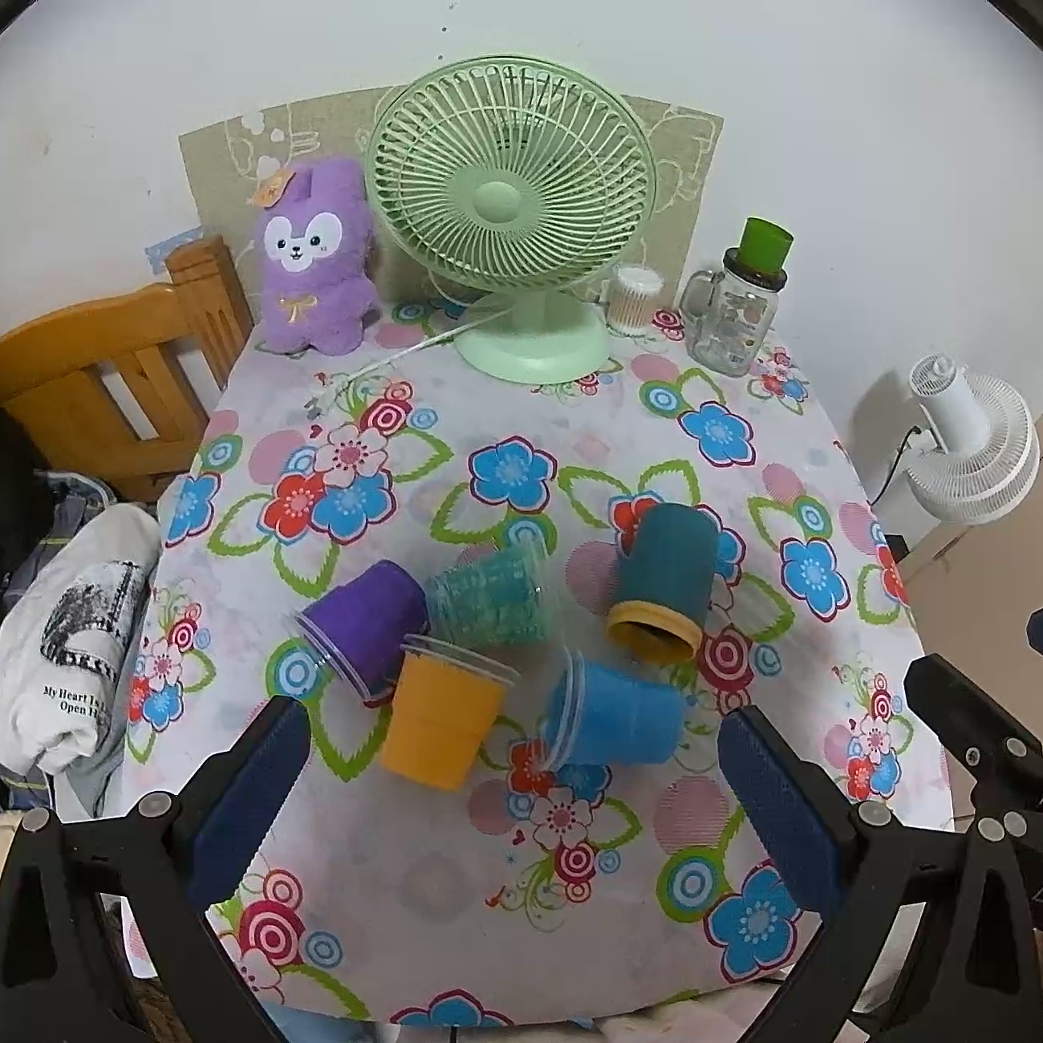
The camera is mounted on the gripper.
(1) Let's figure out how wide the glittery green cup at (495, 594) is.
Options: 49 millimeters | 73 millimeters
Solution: 73 millimeters
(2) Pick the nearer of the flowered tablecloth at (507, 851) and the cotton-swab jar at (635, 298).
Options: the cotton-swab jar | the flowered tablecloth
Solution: the flowered tablecloth
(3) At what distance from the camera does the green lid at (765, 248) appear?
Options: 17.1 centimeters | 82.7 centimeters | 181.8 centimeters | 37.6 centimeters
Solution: 37.6 centimeters
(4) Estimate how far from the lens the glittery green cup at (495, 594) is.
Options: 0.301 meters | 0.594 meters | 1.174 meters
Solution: 0.301 meters
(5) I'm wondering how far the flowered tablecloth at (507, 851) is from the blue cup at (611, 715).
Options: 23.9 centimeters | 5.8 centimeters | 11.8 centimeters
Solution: 11.8 centimeters
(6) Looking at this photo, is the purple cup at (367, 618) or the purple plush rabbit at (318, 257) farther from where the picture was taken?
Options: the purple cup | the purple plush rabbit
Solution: the purple plush rabbit
